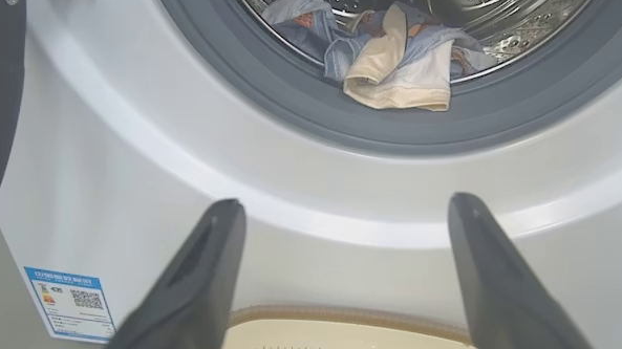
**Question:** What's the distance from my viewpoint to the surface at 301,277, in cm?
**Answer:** About 43.5 centimeters.

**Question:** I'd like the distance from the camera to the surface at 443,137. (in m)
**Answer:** About 0.349 meters.

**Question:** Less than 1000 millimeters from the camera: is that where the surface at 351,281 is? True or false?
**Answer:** True.

